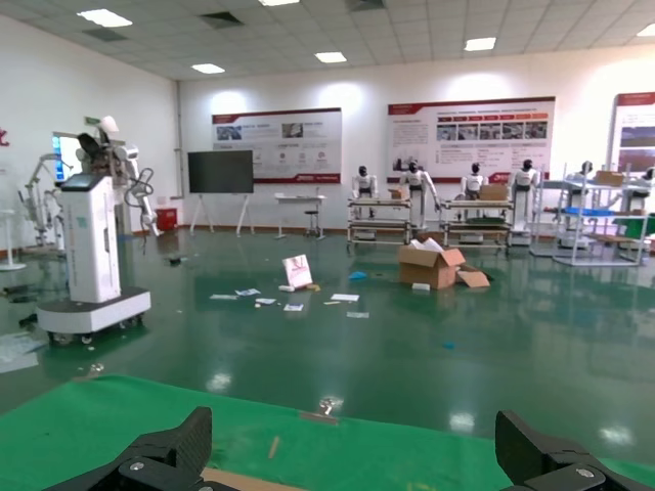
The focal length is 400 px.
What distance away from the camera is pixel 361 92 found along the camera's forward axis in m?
7.14

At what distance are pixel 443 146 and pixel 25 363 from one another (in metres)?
6.42

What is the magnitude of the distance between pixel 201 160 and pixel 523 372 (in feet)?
22.28

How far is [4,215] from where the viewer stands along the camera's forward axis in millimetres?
5242

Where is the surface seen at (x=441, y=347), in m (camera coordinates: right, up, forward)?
(0.798, -0.707, 2.855)

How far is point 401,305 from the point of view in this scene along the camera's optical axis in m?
3.74

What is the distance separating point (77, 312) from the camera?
259.3 centimetres

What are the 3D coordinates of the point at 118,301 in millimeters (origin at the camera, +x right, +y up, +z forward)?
(-1515, -381, 2855)

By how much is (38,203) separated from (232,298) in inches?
154.57

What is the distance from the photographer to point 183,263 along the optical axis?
17.605ft

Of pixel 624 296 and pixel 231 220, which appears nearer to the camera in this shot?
pixel 624 296

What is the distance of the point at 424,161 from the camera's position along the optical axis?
7.03 metres

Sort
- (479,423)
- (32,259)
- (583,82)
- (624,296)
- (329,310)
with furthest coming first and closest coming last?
(583,82) → (32,259) → (624,296) → (329,310) → (479,423)

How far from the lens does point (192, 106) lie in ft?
25.82

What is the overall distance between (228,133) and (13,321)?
5.43 metres

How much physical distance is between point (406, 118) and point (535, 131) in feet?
7.00

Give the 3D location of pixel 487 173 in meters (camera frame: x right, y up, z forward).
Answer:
(2.697, 1.278, 6.826)

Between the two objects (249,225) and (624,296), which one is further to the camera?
(249,225)

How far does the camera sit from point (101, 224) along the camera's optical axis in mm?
2764

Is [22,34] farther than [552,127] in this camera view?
No

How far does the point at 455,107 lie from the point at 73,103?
6.26 meters

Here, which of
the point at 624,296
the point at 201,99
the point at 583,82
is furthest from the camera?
the point at 201,99

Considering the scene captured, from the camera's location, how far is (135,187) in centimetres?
296.8
